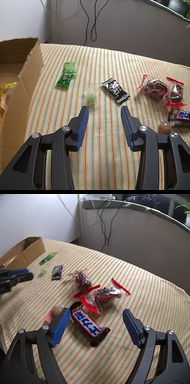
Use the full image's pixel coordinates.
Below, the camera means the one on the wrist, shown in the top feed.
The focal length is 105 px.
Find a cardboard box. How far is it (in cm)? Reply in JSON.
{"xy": [30, 64], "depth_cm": 12.7}
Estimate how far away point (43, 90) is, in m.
0.16
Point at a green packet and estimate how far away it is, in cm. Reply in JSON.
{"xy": [66, 76], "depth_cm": 18.3}
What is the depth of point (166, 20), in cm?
45.5
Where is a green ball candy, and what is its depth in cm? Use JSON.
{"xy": [92, 98], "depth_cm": 16.9}
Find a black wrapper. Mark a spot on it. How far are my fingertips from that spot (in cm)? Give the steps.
Where the fingertips would meet: at (104, 109), depth ≈ 13.1 cm
Black wrapper: at (115, 90), depth ≈ 17.9 cm
Ahead = object depth − fingertip depth = 17.9 − 13.1 = 4.8 cm
Right of the fingertips ≈ 1.9 cm
Down from the fingertips ≈ -1.9 cm
Distance = √(ahead² + right² + down²) = √(4.8² + 1.9² + (-1.9)²) = 5.5 cm
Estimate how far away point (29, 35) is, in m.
0.32
